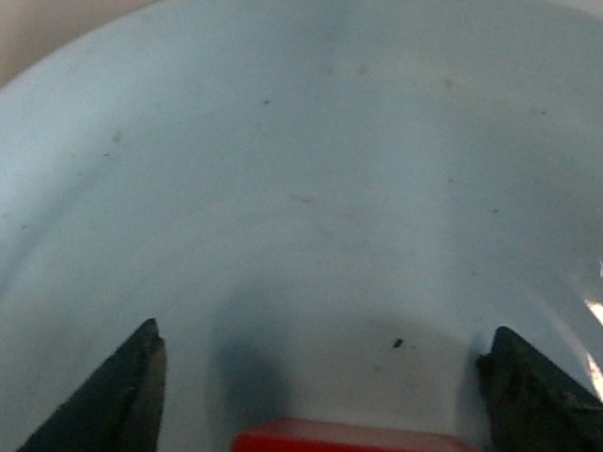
range to pixel column 222, row 247 ... 4.5 inches.
camera-to-pixel column 284, row 305 distance ... 4.4 inches.
pixel column 460, row 251 to pixel column 201, row 285 straight line ... 1.9 inches.
depth of pixel column 460, row 251 ... 4.4 inches.
Distance (pixel column 284, row 305, the blue plate near column 225, row 129) ... 1.4 inches.
spatial distance pixel column 175, row 261 to pixel column 334, row 246 ... 1.2 inches.
measured distance pixel column 222, row 247 to pixel column 533, row 339 ... 2.3 inches.
